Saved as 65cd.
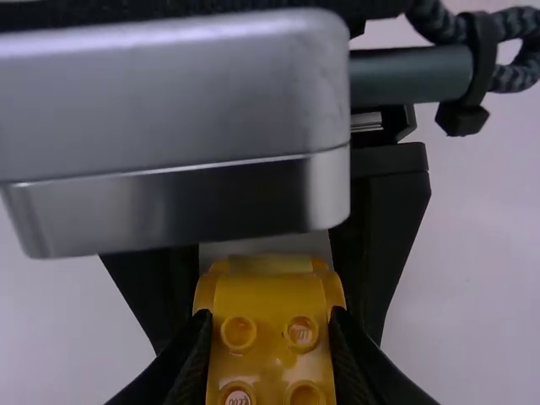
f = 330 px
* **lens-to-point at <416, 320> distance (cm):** 14
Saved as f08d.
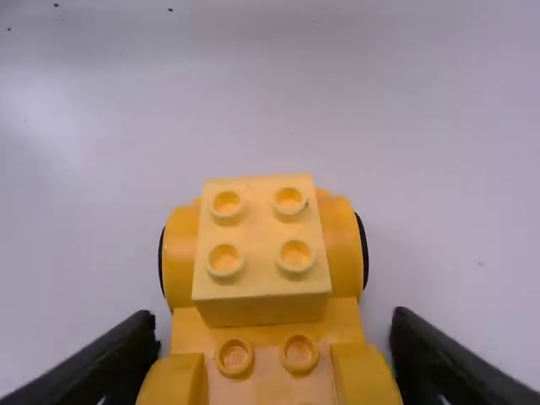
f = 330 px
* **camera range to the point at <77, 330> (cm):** 11
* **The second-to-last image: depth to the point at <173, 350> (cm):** 7
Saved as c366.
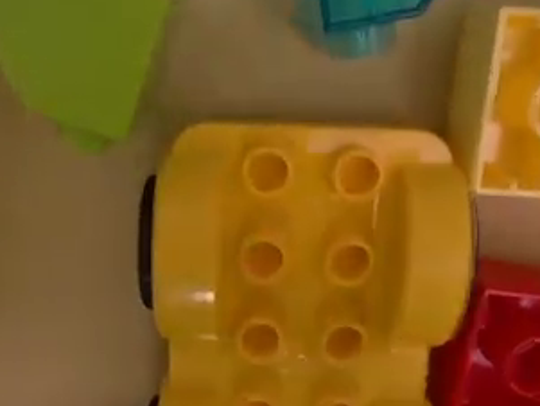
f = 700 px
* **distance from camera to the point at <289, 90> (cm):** 15
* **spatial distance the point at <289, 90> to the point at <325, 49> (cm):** 1
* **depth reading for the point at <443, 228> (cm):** 12
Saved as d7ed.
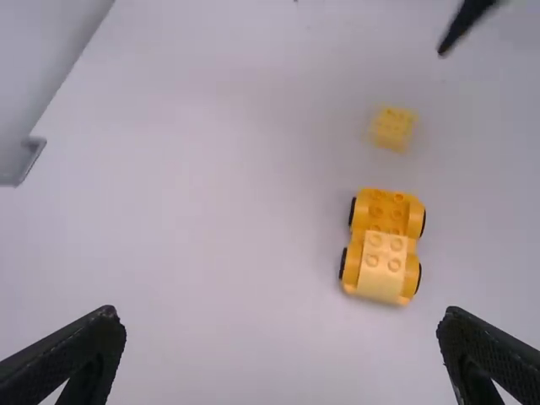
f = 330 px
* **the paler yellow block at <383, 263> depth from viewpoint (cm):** 24
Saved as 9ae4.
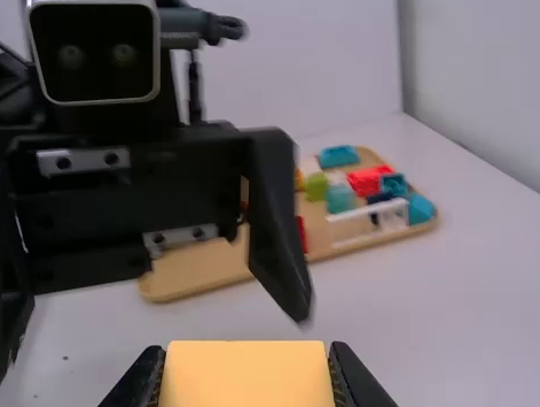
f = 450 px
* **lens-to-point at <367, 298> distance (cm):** 47
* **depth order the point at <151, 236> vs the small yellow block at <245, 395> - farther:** point at <151, 236>
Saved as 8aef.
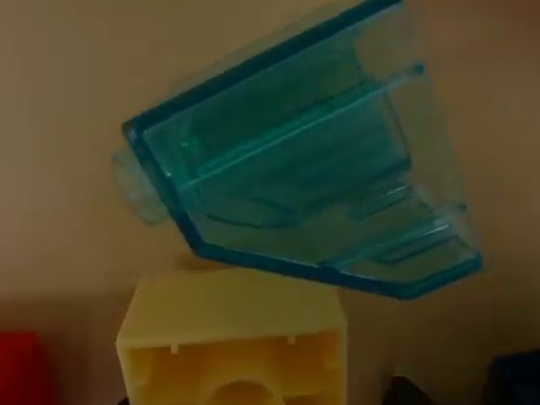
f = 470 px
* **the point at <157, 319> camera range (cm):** 7
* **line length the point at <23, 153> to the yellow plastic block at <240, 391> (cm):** 5
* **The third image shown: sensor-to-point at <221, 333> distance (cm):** 13
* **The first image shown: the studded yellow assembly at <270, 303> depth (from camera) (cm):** 9
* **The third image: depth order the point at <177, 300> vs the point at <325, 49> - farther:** point at <325, 49>
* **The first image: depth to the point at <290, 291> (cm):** 10
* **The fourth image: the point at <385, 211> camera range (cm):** 28
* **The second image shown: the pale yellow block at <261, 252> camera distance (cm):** 8
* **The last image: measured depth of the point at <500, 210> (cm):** 8
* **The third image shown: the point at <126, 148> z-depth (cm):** 15
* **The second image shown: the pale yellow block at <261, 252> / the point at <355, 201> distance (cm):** 7
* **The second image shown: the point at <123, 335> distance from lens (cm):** 8
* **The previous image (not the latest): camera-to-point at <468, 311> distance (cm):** 43
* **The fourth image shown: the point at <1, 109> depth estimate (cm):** 38
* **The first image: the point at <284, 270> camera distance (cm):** 11
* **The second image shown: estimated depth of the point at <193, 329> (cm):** 9
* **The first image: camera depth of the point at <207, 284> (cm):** 10
